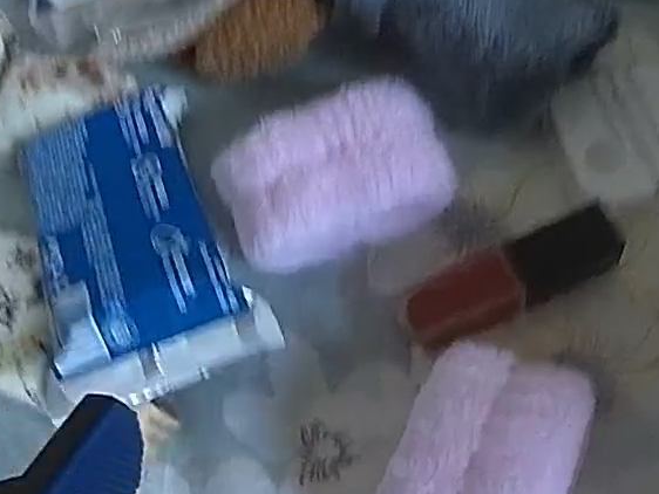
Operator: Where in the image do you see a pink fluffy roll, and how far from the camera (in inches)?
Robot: (482, 487), 7.4 inches
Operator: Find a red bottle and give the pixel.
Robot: (511, 276)
